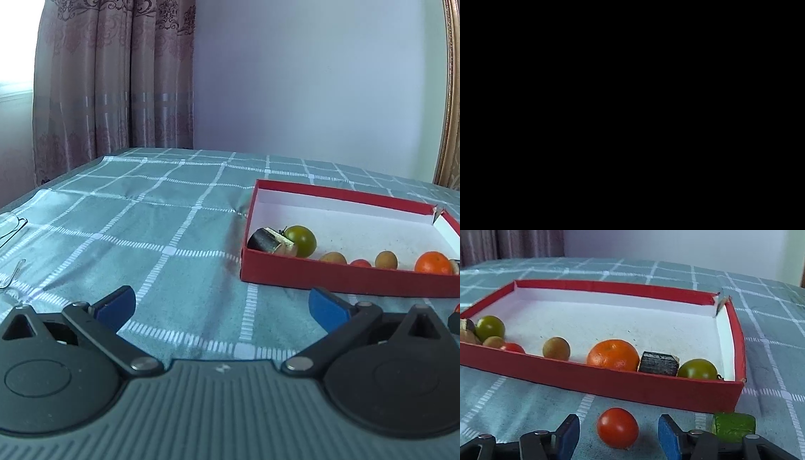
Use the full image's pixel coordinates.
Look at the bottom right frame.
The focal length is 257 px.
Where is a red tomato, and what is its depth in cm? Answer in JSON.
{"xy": [618, 428], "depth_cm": 15.8}
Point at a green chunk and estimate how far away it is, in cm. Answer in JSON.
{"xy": [733, 426], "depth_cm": 14.8}
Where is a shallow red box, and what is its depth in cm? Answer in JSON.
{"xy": [588, 376], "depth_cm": 19.5}
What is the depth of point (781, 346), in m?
0.282
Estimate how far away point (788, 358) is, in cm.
25.9
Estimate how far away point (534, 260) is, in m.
0.658
